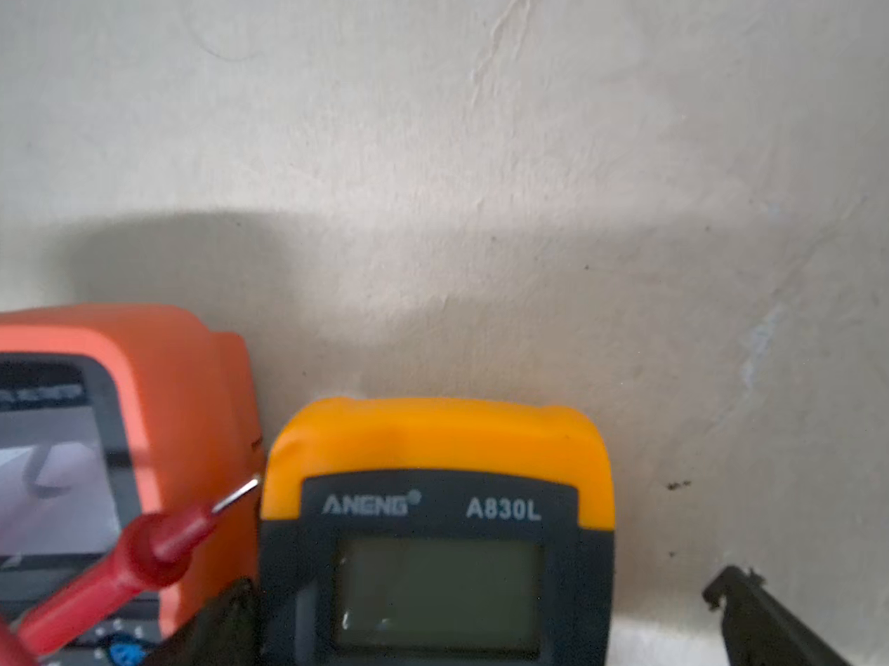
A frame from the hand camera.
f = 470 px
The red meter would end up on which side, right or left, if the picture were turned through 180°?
right

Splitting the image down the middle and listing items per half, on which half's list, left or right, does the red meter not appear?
right

